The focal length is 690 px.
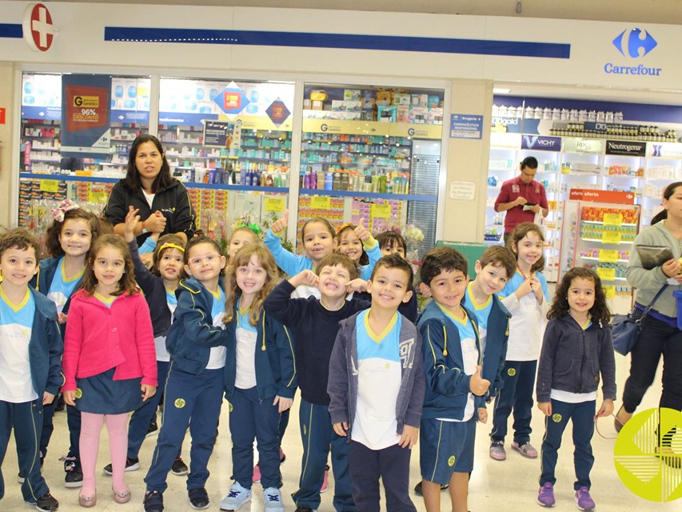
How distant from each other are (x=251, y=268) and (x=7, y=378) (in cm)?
108

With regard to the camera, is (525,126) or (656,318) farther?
(525,126)

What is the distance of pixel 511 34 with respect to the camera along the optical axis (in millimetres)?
6806

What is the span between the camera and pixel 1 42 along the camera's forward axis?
23.6ft

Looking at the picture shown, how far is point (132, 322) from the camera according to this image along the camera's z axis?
3.05 metres

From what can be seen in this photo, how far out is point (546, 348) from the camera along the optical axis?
10.9 feet

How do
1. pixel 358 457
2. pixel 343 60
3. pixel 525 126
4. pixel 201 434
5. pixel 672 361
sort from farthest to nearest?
1. pixel 525 126
2. pixel 343 60
3. pixel 672 361
4. pixel 201 434
5. pixel 358 457

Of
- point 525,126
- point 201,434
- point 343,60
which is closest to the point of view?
point 201,434

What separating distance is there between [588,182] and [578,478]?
9.69 metres

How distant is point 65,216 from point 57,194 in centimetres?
461

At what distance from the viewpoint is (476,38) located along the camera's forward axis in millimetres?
6834

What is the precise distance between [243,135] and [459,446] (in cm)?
539

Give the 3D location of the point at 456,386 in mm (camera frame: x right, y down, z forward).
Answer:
(423, 476, 2524)

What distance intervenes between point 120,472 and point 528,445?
2.25 metres

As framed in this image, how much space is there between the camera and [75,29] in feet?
23.3

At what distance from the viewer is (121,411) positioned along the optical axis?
3.00 meters

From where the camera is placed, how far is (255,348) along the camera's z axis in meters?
3.02

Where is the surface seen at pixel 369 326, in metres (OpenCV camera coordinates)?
(0.11, 0.27, 2.64)

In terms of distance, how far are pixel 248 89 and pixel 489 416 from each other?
434 cm

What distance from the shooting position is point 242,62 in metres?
7.02

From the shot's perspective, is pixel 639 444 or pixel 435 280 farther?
pixel 639 444

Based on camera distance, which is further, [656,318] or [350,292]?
[656,318]

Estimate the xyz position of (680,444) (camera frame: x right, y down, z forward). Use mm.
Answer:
(1660, 920, 3369)
